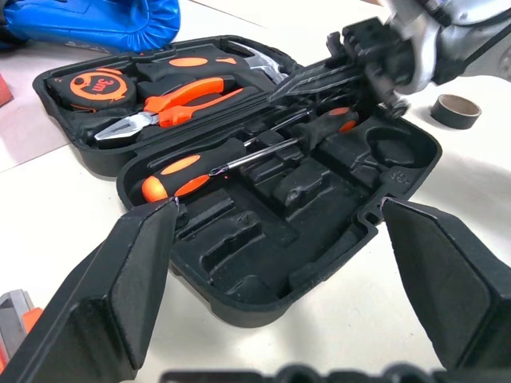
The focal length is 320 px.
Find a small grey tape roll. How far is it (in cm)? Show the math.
Pixel: (453, 111)
Opposite edges: (436, 102), (475, 121)
Size in the image = √((475 - 436)² + (121 - 102)²) = 43 px
True size ≈ 4.4 cm
Depth = focal length · true size / size in the image = 320 · 4.4 / 43 = 32.7 cm
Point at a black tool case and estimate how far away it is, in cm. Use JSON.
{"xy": [274, 227], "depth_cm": 19.8}
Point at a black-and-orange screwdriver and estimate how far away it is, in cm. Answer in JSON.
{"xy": [187, 175], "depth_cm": 20.0}
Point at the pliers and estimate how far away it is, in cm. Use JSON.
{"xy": [168, 111], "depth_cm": 23.6}
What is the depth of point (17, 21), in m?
0.296
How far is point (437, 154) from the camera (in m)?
0.249
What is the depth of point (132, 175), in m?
0.194
